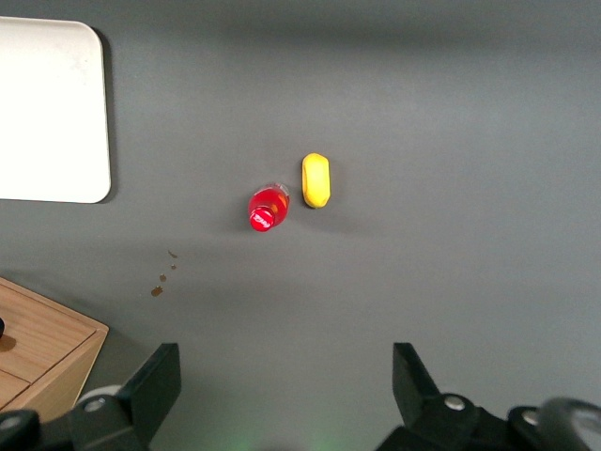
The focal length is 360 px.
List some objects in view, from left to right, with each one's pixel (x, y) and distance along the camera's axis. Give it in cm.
- wooden box: [49, 349]; 52.6 cm
- white tray: [53, 137]; 56.2 cm
- red bottle: [268, 208]; 42.3 cm

